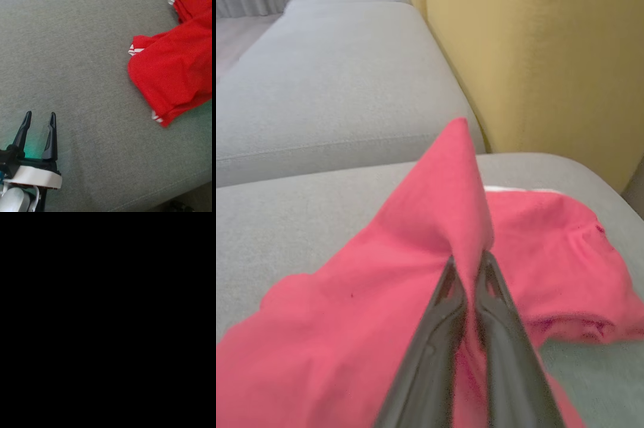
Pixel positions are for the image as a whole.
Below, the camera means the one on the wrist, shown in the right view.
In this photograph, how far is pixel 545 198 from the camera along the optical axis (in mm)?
256

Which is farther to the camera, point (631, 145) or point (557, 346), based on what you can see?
point (631, 145)

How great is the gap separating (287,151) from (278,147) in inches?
0.52

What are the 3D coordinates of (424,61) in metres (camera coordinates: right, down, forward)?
(-0.011, -0.347, 0.701)

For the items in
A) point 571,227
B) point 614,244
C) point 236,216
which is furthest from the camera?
point 236,216

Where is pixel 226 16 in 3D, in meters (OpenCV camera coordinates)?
(-1.880, -1.837, 3.008)

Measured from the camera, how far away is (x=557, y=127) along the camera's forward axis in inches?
18.69

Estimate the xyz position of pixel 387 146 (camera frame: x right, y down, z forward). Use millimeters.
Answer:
(-69, -113, 511)

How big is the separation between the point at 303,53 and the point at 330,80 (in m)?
0.21

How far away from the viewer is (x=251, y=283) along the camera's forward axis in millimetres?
249

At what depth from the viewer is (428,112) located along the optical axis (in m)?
0.54

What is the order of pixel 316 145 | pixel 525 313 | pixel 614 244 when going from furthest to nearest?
pixel 316 145 > pixel 614 244 > pixel 525 313

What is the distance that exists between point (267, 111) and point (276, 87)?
0.285ft

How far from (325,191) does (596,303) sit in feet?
0.97

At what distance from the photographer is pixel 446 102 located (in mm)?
568

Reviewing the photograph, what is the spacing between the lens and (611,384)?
0.17 metres

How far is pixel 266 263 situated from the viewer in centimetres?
26.3

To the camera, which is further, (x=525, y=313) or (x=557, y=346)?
(x=557, y=346)

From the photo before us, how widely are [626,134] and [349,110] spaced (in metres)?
0.49

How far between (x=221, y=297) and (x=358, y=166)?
12.26 inches

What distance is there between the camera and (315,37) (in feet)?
2.78

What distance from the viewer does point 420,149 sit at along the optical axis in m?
0.52
